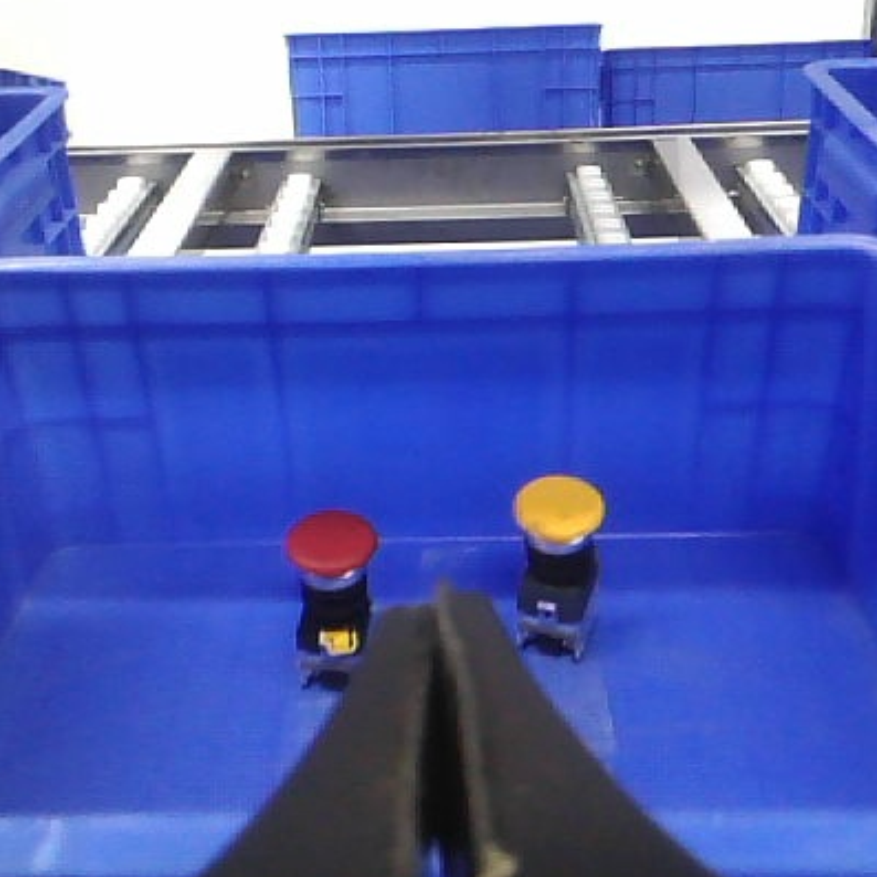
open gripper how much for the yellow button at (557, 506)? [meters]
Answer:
Looks like 0.037 m.
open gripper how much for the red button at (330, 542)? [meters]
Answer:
Looks like 0.037 m.
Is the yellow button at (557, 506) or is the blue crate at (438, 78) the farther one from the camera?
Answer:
The blue crate is the farther one.
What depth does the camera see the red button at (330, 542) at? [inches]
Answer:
The camera is 17.5 in from the red button at (330, 542).
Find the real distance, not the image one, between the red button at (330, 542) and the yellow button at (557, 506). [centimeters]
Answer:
Roughly 9.6 cm in a straight line.
